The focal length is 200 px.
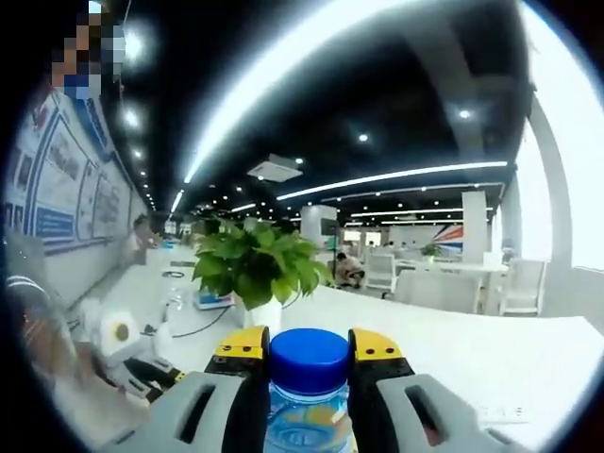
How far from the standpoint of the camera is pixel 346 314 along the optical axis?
2.419ft

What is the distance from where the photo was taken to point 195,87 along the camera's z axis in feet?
5.746

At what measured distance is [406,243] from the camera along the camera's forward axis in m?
4.898

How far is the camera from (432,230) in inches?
176.96

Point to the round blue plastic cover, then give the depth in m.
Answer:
(309, 360), 0.069 m

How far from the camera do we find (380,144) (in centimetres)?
294.9

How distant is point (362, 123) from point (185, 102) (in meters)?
2.621

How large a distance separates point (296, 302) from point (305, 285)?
43.9 centimetres

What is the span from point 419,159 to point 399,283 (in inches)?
121.15

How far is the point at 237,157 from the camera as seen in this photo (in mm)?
3707

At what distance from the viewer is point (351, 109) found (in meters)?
2.290

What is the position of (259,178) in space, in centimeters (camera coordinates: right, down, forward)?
(-123.0, -129.3, 457.6)

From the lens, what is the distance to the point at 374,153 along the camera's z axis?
322.2cm

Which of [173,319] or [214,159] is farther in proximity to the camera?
[214,159]

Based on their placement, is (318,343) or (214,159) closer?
(318,343)

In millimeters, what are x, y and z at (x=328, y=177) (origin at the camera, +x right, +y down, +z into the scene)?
(412, -1213, 4305)

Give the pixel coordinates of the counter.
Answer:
(528,359)

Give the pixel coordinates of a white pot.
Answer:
(264, 315)

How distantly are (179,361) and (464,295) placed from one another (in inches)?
41.81

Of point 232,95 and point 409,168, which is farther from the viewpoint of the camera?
point 409,168
